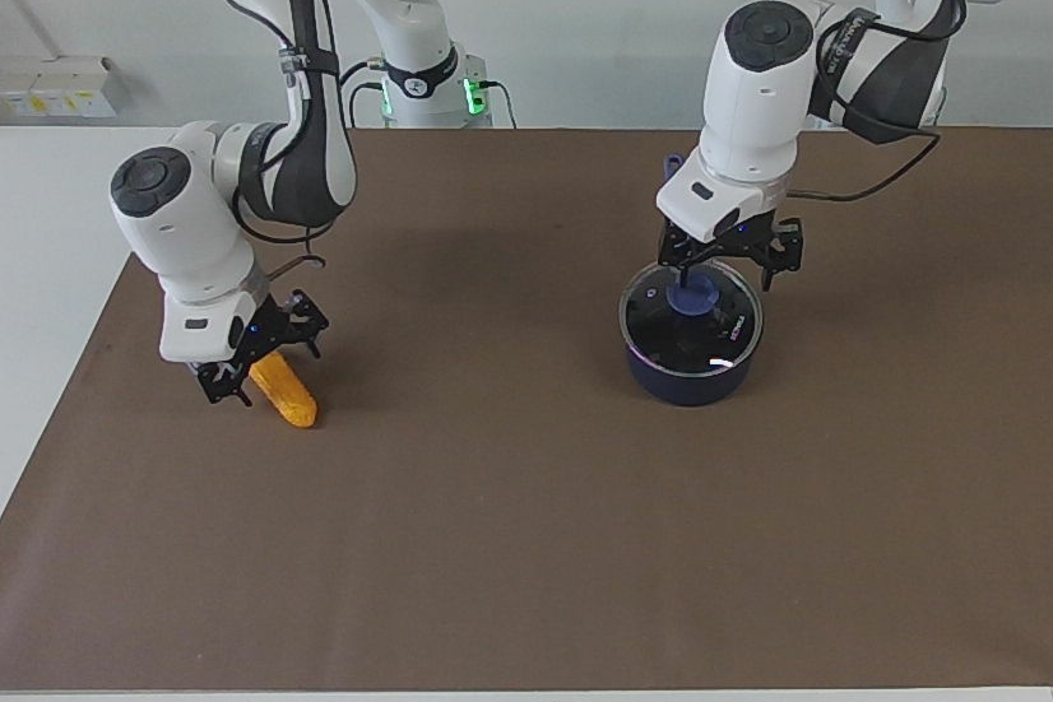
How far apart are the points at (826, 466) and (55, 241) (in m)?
1.086
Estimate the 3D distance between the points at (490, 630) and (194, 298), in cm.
44.3
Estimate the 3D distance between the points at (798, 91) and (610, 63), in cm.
139.4
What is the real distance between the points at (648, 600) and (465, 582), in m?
0.195
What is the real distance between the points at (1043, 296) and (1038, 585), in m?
0.393
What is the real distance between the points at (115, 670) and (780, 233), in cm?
79.7
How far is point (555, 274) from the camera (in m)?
1.074
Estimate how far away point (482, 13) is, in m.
1.816
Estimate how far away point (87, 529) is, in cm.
86.0
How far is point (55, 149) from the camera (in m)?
1.201
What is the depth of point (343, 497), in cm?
88.7
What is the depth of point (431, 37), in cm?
124.6
